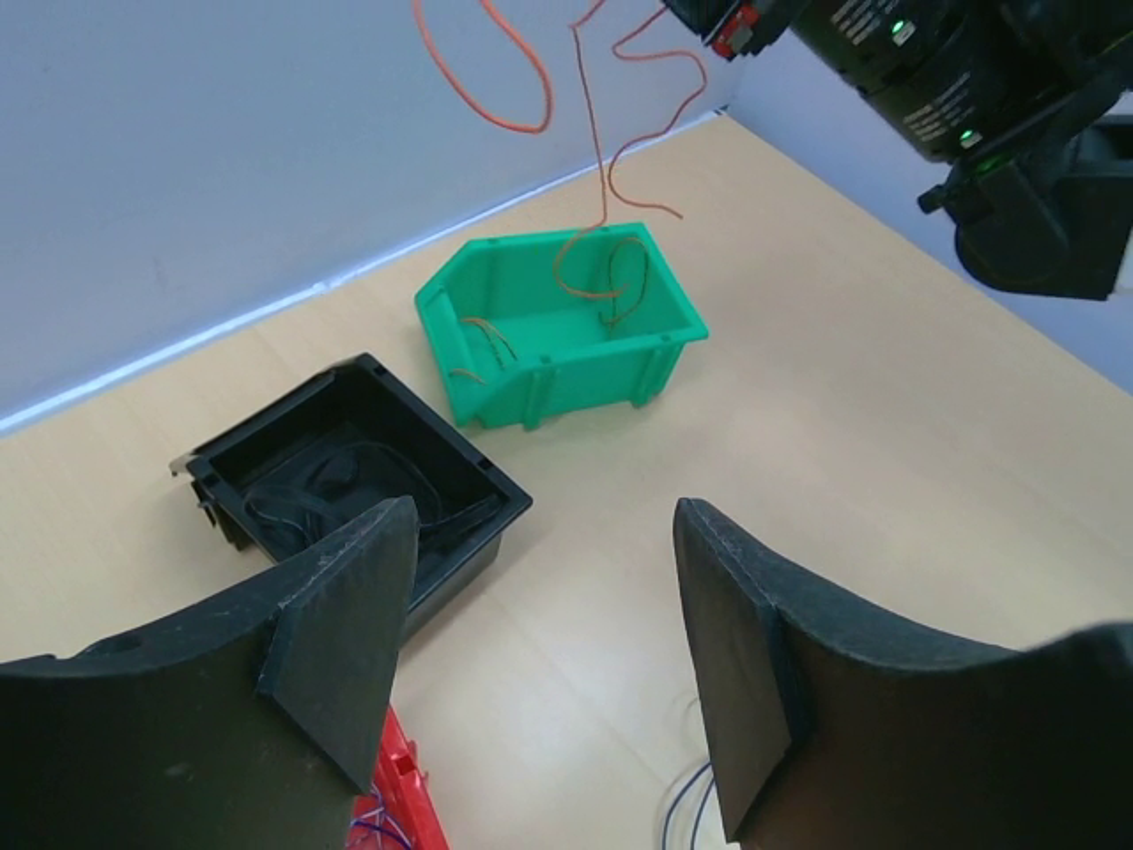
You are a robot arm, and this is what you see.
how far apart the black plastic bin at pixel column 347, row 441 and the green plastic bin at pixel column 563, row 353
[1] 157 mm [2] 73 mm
1
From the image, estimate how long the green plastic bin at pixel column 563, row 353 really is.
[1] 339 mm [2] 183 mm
2
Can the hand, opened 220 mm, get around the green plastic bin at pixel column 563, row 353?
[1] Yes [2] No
1
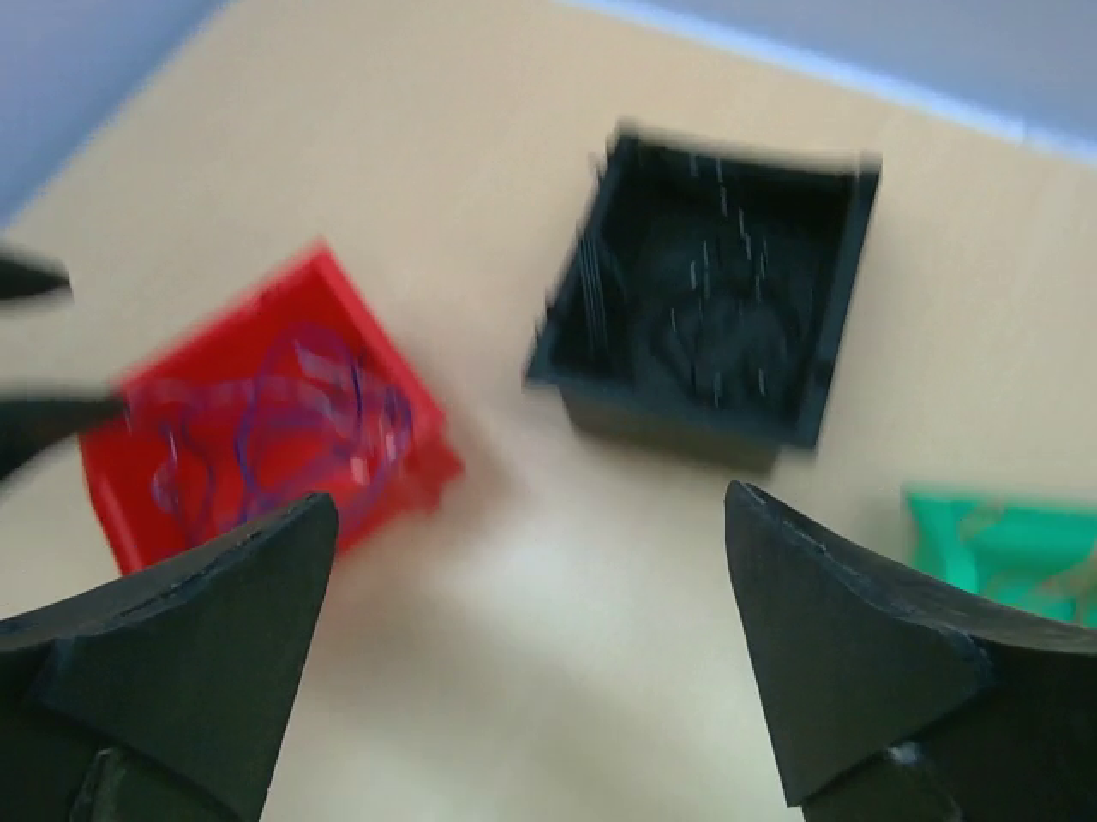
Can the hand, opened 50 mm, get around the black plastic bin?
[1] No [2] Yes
1
